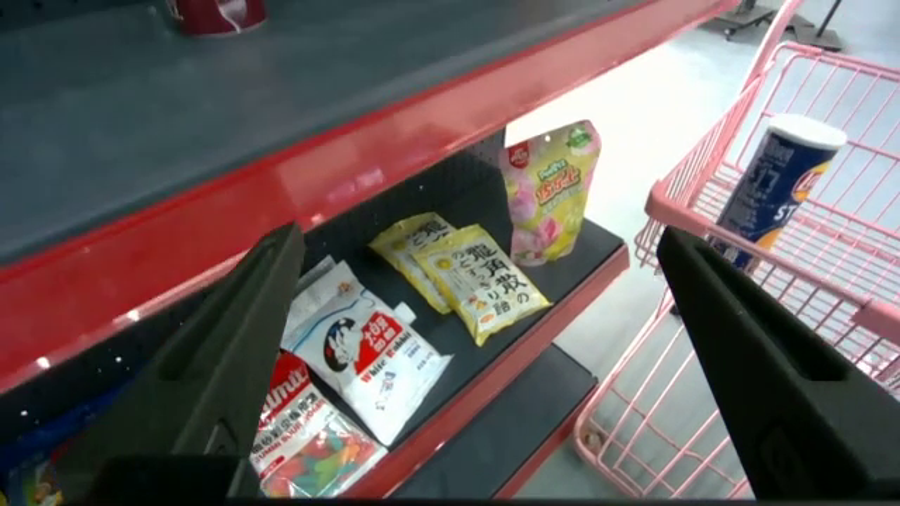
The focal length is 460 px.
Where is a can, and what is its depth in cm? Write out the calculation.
Location: (802, 142)
Edges: (751, 163), (809, 193)
Span in pixels = √((809 - 751)² + (193 - 163)²) = 65 px
Actual span ≈ 6.8 cm
Depth = focal length · actual span / span in pixels = 460 · 6.8 / 65 = 48.1 cm
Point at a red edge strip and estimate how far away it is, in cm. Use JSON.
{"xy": [419, 447], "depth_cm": 56.0}
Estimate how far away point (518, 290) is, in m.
0.67
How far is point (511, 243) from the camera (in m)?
0.75
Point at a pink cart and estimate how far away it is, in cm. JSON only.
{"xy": [651, 435], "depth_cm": 99.0}
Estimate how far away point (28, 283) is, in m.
0.18
